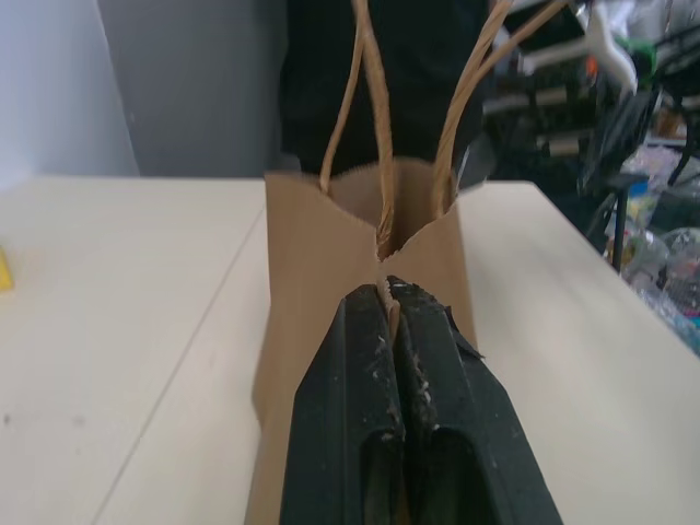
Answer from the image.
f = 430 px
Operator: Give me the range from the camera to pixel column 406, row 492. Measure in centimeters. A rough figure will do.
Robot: 6
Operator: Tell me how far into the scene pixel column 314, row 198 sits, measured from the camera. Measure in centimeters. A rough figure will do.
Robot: 14
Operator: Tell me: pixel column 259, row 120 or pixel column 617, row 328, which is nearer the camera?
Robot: pixel column 617, row 328
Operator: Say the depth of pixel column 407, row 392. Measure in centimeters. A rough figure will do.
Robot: 6
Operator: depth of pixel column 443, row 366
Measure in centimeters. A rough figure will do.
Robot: 6
